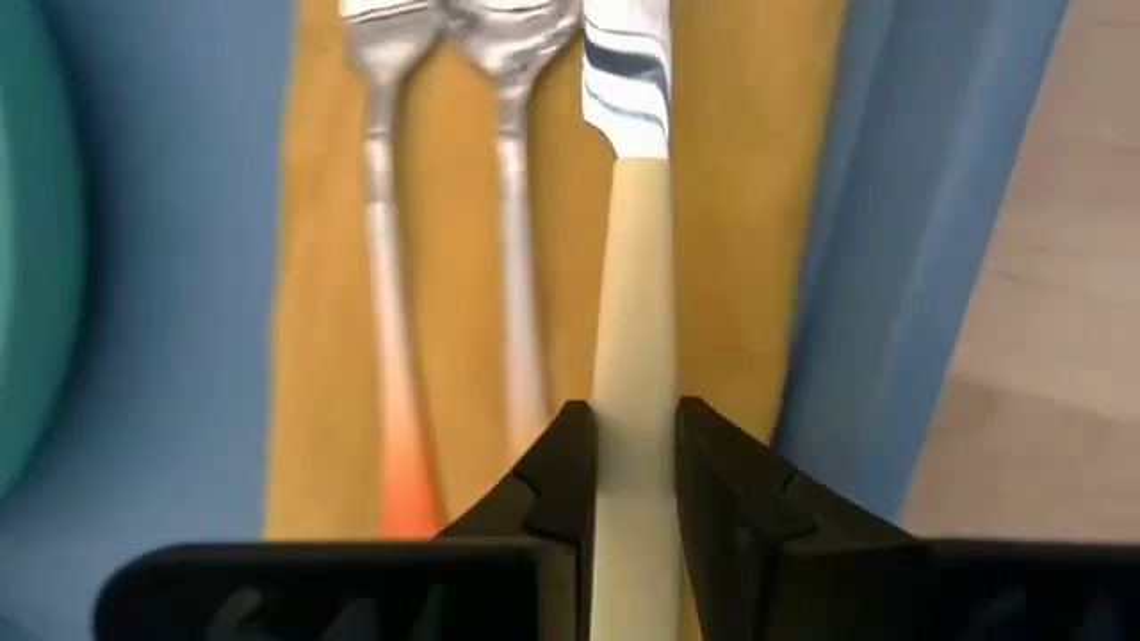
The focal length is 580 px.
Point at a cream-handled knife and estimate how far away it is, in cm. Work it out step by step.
Position in the image: (635, 615)
Endpoints: (598, 320), (673, 319)
Apparent size = √((673 - 598)² + (320 - 319)²) = 75 px
Actual size ≈ 1.4 cm
Distance = focal length · actual size / apparent size = 580 · 1.4 / 75 = 10.8 cm
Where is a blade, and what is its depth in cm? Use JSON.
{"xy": [627, 63], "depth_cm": 10.8}
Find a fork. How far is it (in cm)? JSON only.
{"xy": [389, 41], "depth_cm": 12.8}
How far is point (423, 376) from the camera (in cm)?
13.5
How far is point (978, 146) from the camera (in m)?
0.101
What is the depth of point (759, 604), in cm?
6.2
